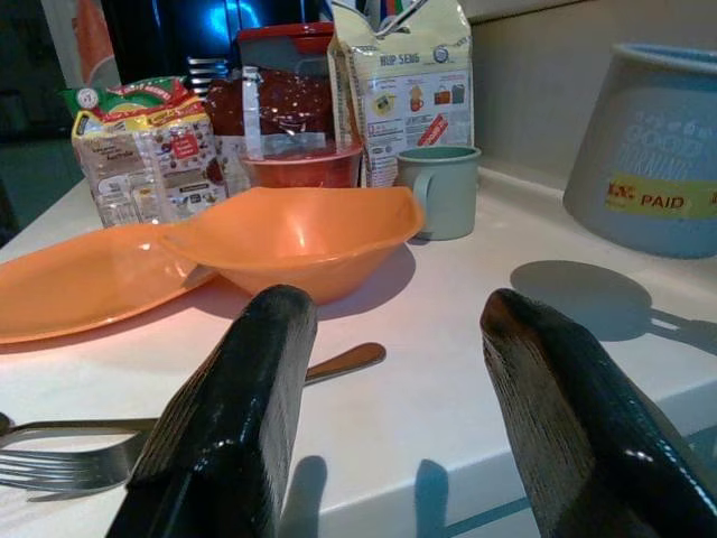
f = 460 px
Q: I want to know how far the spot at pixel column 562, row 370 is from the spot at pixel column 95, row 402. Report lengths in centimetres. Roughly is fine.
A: Roughly 25 cm.
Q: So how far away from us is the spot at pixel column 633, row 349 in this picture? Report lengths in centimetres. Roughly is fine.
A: Roughly 26 cm.
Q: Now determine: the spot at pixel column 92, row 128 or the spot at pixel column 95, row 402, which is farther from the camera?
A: The spot at pixel column 92, row 128.
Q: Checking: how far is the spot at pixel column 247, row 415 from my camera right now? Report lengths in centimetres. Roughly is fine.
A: Roughly 6 cm.
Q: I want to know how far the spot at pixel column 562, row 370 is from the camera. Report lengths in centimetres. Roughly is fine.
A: Roughly 7 cm.
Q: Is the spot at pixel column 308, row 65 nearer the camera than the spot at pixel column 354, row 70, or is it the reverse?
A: The spot at pixel column 354, row 70.
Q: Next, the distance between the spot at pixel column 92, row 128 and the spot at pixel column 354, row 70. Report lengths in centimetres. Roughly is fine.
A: Roughly 28 cm.
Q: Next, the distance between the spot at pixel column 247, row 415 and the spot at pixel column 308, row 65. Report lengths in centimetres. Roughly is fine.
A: Roughly 57 cm.
